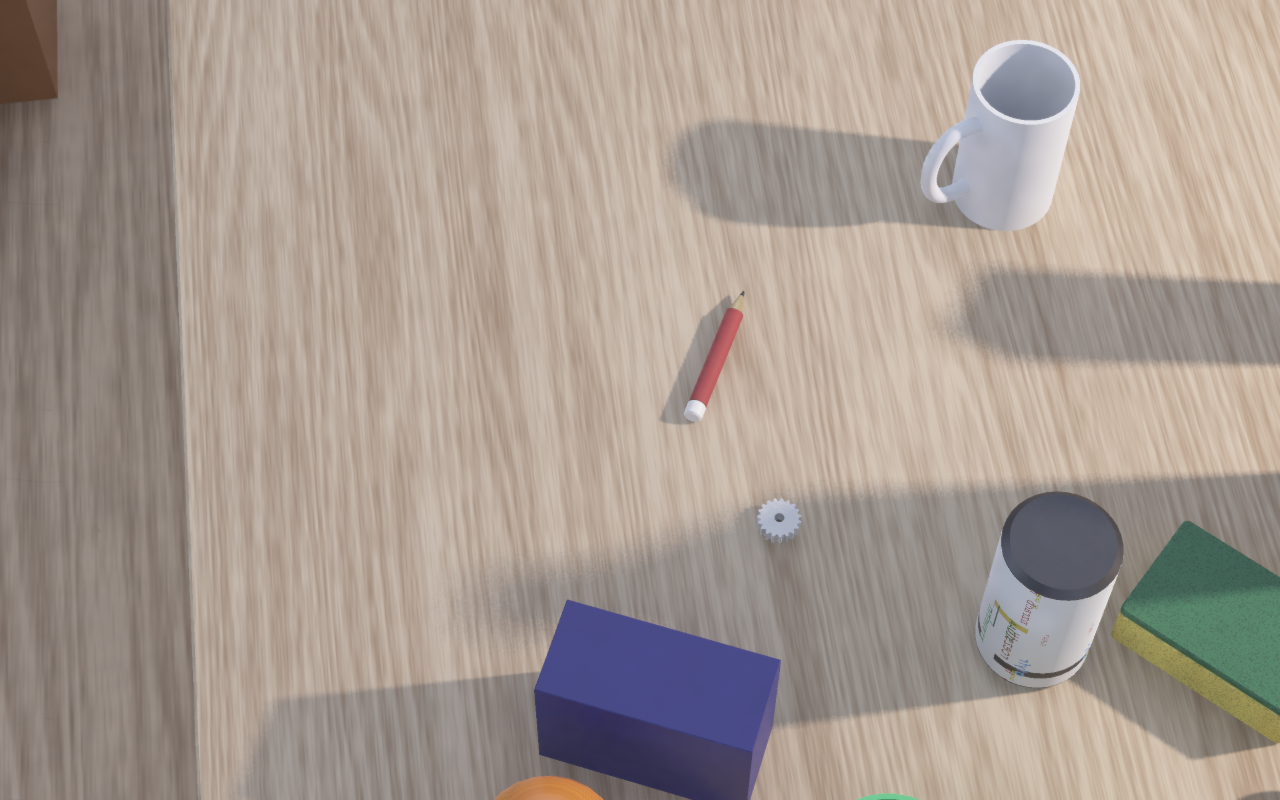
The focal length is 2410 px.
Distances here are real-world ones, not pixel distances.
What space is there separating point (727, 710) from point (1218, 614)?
0.299 m

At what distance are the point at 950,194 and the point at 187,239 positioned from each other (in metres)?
0.488

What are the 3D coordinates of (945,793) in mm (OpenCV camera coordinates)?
(171, 221, 1355)

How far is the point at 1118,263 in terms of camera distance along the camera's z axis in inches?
60.66

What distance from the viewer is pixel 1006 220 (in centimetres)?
154.3

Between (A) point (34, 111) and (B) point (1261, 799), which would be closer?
(B) point (1261, 799)

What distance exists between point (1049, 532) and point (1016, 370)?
216 millimetres

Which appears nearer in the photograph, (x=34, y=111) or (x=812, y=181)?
(x=812, y=181)

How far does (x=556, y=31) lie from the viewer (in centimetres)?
163.6

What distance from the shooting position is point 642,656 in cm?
129.9

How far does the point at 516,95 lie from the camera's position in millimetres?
1608

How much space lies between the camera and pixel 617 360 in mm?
1502

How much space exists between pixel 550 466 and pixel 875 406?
20.4 cm

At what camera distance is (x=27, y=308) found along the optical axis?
236.0 centimetres

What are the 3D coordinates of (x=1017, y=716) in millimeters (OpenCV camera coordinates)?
(216, 181, 1379)

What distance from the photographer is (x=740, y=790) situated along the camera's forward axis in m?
1.319

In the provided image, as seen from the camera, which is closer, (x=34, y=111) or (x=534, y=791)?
(x=534, y=791)
